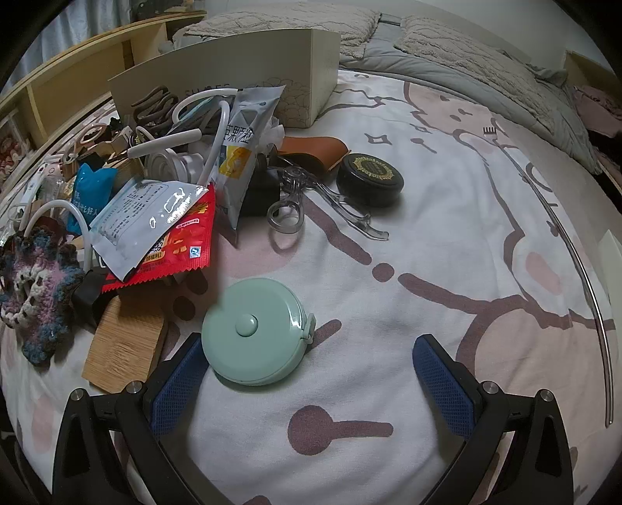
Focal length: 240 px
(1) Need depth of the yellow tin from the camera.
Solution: Not in this picture
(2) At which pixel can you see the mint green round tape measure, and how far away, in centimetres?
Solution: 254,330, 9.5 centimeters
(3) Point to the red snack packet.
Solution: 182,241
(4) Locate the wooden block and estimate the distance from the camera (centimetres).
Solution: 124,345, 8.8 centimeters
